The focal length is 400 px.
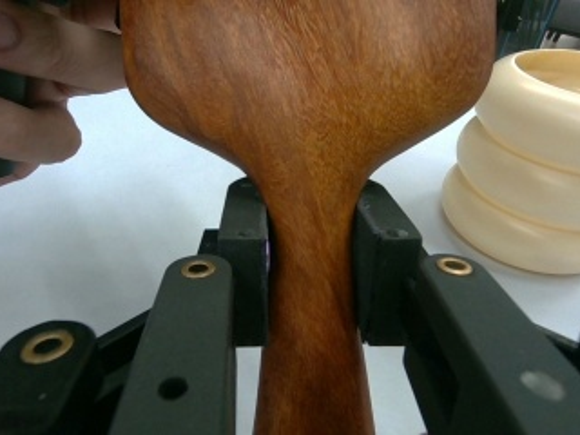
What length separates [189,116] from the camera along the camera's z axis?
90mm

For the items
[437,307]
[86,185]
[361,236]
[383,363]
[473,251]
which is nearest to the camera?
[437,307]

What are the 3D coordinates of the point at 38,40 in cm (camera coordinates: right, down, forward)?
(-7.4, -5.2, 11.3)

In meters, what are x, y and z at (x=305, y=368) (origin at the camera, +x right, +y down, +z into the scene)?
(0.003, 0.033, 0.087)

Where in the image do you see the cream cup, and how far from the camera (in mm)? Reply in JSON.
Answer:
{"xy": [553, 154], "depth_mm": 185}

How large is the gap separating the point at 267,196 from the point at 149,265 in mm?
150

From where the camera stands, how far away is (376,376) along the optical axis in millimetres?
175

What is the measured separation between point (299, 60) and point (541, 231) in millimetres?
184

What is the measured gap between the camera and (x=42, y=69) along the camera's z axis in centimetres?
12.0

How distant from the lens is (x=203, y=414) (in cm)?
4.4

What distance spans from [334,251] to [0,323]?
7.21 inches

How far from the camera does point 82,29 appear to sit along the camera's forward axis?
126 mm

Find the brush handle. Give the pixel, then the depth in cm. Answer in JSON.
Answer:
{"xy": [312, 299], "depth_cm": 8.7}

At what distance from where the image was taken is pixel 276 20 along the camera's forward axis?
0.273ft

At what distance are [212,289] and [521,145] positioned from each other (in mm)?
184

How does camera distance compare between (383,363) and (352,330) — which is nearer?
(352,330)

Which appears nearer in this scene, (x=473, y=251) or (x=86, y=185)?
(x=473, y=251)

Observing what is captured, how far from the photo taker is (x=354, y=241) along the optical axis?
0.091 meters

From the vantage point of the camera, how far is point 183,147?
0.319 meters
